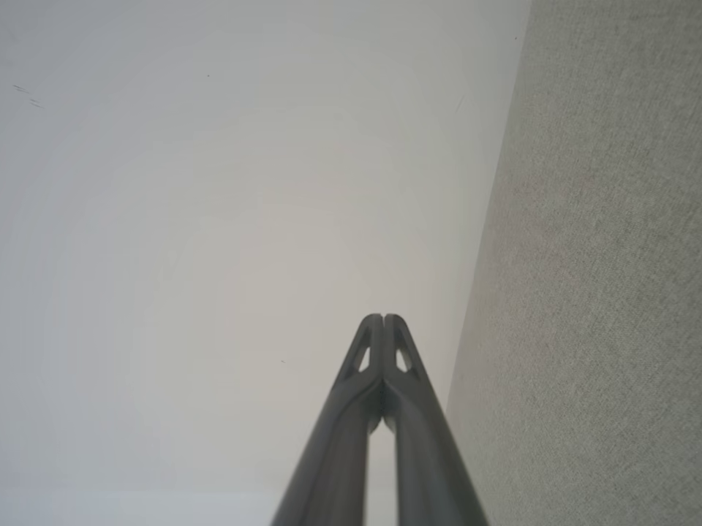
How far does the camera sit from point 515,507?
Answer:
About 300 millimeters
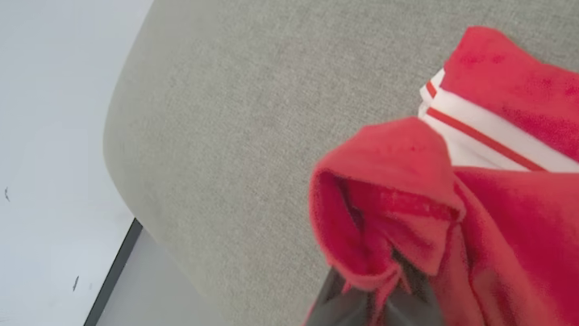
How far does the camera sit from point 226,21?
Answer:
About 361 millimeters
